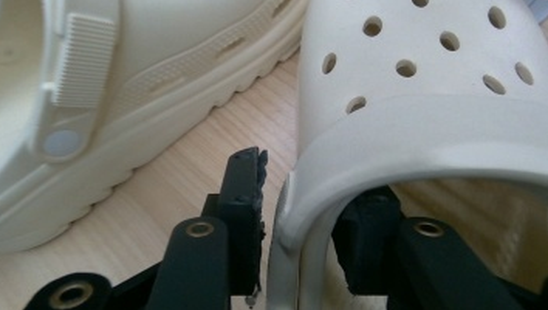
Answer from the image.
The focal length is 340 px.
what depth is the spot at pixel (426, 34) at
11.3 centimeters
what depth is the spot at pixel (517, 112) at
7.3 centimeters
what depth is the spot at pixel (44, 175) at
14.9 centimeters
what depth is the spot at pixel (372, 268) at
7.9 centimeters
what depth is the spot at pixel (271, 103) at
19.2 centimeters
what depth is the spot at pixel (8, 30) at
16.0 centimeters
